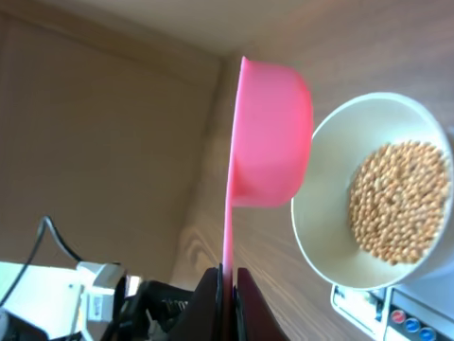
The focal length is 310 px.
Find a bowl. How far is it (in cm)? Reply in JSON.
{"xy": [381, 118], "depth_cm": 27.8}
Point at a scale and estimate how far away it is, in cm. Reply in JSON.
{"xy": [434, 308], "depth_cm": 25.7}
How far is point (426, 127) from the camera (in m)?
0.251
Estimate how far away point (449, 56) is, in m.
0.310
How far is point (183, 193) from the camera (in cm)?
102.5
